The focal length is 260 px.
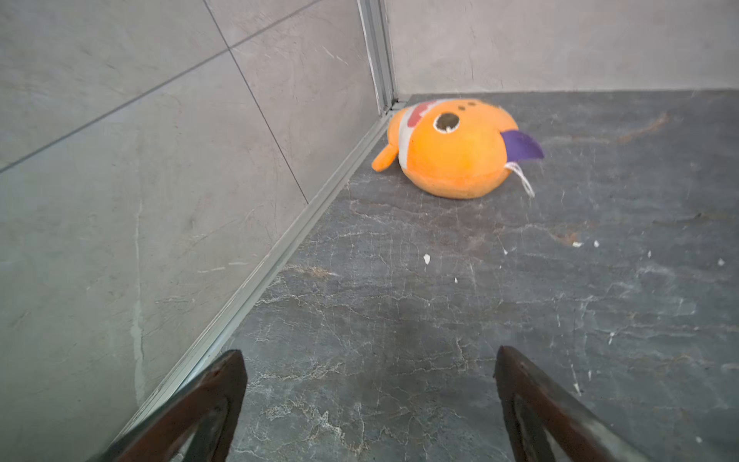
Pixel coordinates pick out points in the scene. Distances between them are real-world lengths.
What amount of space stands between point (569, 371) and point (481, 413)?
0.065m

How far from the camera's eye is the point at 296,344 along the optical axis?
0.755 ft

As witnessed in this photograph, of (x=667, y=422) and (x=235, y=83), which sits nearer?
(x=667, y=422)

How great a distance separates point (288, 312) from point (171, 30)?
10.47 inches

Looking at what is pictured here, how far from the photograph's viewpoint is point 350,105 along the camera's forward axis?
459 mm

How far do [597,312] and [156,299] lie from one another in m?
0.394

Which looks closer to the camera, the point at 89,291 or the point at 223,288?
the point at 89,291

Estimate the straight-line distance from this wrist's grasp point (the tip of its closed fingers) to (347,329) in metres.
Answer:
0.140

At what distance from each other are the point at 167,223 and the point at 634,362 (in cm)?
39.6

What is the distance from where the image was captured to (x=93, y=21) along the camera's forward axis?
0.194m

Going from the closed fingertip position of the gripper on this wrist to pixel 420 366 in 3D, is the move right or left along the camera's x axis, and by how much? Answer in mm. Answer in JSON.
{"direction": "right", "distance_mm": 39}

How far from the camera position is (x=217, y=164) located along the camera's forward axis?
0.291 meters

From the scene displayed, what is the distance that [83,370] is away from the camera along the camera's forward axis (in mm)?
228

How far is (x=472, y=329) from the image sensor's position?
0.204 metres

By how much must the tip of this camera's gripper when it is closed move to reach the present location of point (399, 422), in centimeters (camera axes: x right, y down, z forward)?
(2.1, 7.9, 8.2)

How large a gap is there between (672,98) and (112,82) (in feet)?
1.968

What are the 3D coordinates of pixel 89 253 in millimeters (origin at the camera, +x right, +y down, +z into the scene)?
(-235, 26, 217)

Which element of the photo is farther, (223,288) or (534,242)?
(223,288)

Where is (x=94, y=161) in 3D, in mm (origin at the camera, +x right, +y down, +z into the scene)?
(-223, -45, 210)

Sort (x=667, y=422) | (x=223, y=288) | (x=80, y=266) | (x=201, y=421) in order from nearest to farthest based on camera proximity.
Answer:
(x=201, y=421), (x=667, y=422), (x=80, y=266), (x=223, y=288)

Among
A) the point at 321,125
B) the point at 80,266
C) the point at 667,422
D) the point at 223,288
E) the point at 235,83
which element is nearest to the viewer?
the point at 667,422

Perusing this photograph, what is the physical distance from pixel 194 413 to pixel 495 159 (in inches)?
9.58

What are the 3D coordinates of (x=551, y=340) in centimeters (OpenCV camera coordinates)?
(13.2, 8.1, 18.6)

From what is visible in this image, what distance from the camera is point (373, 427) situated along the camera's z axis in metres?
0.179

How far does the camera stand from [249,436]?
0.193 m

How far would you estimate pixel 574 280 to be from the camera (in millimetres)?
209

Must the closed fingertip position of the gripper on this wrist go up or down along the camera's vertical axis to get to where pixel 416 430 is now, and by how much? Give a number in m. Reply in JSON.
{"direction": "down", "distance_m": 0.081}
